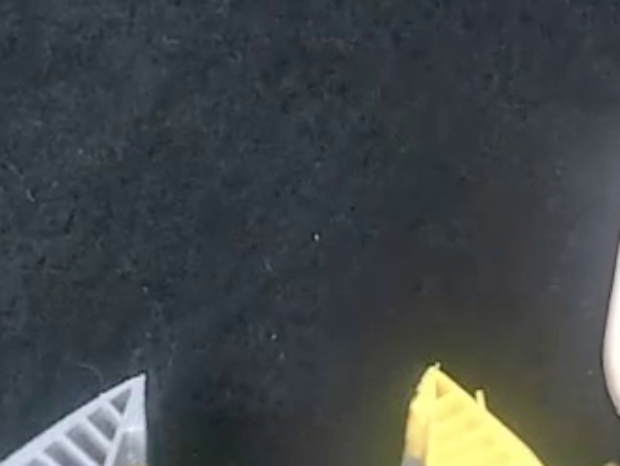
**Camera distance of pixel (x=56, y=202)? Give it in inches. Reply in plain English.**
I'd say 5.7 inches.

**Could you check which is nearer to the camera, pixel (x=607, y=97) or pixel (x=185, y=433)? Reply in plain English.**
Pretty sure it's pixel (x=185, y=433).

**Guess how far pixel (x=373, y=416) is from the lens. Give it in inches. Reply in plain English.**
That's 6.1 inches.

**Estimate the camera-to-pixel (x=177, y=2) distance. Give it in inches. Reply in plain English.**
6.3 inches from the camera.

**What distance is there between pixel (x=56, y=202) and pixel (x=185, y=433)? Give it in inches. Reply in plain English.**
Best guess: 1.8 inches.

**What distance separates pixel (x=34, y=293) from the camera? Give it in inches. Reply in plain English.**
That's 5.6 inches.

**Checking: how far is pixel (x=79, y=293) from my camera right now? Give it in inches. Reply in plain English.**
I'd estimate 5.7 inches.

